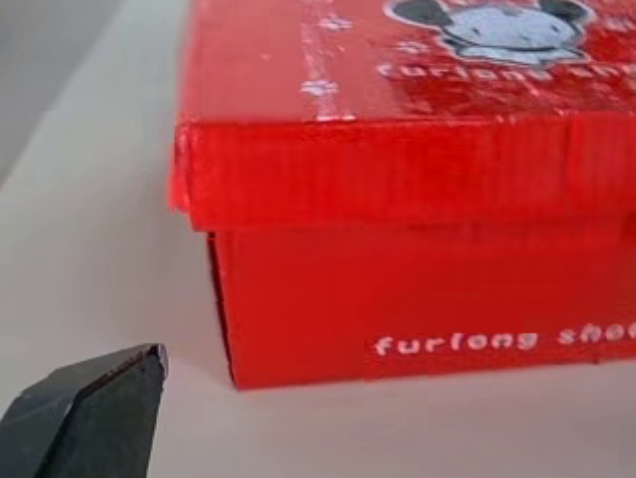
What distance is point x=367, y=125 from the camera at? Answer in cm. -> ~19.0 centimetres
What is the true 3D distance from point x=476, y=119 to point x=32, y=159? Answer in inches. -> ~8.2 inches
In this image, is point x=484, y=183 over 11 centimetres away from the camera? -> Yep
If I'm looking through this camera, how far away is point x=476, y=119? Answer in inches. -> ~7.5 inches
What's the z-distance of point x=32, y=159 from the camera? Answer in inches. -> ~13.1 inches
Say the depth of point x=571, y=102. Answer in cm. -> ~19.8 centimetres
